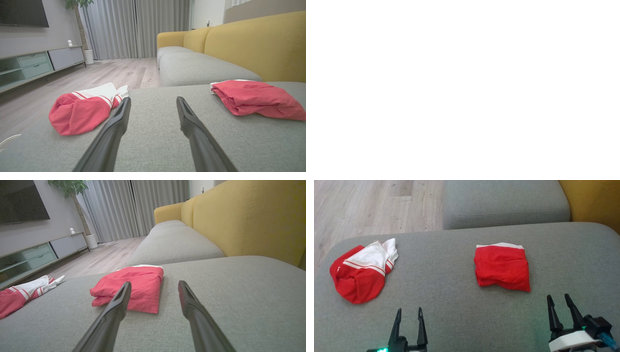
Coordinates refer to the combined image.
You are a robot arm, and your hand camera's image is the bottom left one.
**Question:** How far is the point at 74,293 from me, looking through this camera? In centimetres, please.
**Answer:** Depth: 36.6 centimetres.

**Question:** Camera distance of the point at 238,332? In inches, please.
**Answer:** About 7.0 inches from the camera.

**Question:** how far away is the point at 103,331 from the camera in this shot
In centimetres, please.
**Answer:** It's 6.3 centimetres away.

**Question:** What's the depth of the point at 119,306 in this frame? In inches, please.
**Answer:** Somewhere near 3.1 inches.

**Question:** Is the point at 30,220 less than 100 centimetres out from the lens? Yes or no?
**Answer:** no

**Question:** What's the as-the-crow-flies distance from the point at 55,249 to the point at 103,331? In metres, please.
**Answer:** Around 2.658 metres.

